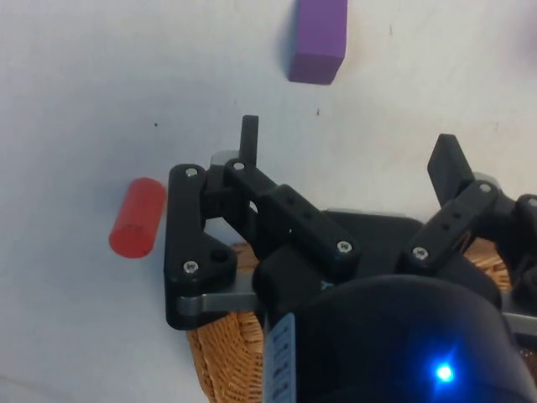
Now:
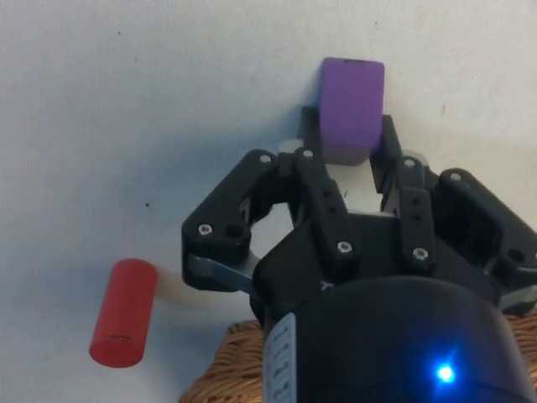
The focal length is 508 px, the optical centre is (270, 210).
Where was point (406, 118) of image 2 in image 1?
[362, 39]
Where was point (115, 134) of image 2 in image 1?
[130, 59]
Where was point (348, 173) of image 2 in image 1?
[319, 91]
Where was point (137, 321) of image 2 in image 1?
[148, 218]
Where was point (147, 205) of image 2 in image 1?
[155, 125]
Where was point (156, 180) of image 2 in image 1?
[163, 101]
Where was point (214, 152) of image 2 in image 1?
[209, 74]
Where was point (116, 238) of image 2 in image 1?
[131, 157]
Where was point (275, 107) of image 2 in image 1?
[256, 32]
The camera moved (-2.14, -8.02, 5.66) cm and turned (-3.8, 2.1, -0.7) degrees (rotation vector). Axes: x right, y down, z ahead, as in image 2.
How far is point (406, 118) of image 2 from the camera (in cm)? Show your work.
Match in image 1: (362, 39)
Lens distortion: small
With the camera's turn undone = (362, 39) rotated by (3.8, -2.1, 0.7) degrees = (347, 3)
Parallax in y = 3 - 118 = -115 px
Pixels from centre = 3 - 210 = -207 px
Depth = (focal length * move down - pixels from centre * move ahead) / parallax = (508 * (-8.02) - (-207) * 5.66) / (-115) = (-4074.16 - (-1171.62)) / (-115) = -2902.54 / (-115) = 25.2 cm
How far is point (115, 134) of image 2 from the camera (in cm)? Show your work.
Match in image 1: (130, 59)
Lens distortion: small
With the camera's turn undone = (130, 59) rotated by (3.8, -2.1, 0.7) degrees = (108, 18)
Parallax in y = 18 - 134 = -116 px
Pixels from centre = 18 - 210 = -192 px
Depth = (focal length * move down - pixels from centre * move ahead) / parallax = (508 * (-8.02) - (-192) * 5.66) / (-116) = (-4074.16 - (-1086.72)) / (-116) = -2987.44 / (-116) = 25.8 cm
